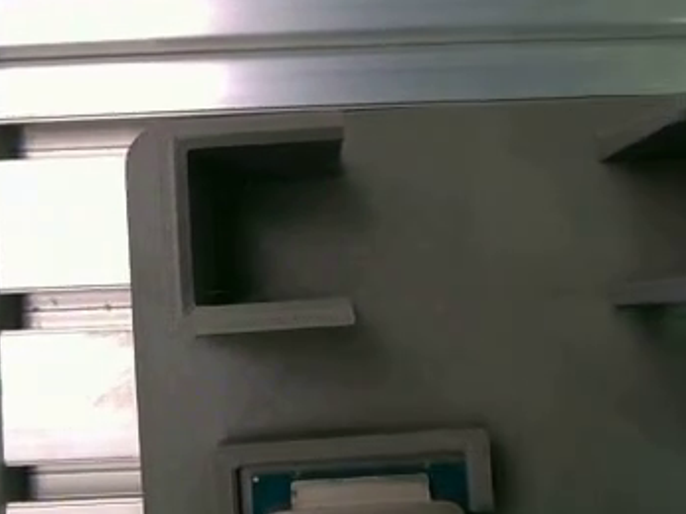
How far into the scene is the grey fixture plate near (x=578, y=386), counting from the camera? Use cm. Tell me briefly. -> Measured from the camera, the grey fixture plate near (x=578, y=386) is 17.8 cm away.
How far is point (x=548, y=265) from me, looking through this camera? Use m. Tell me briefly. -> In camera coordinates, point (x=548, y=265) has a depth of 0.179 m.
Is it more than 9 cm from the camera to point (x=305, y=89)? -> yes
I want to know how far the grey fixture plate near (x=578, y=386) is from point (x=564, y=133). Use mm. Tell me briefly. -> Measured in 3D, the distance from the grey fixture plate near (x=578, y=386) to point (x=564, y=133) is 58 mm.
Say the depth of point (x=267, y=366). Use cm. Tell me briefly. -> From the lens, point (x=267, y=366) is about 17.6 cm away.
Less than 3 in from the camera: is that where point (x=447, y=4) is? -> no
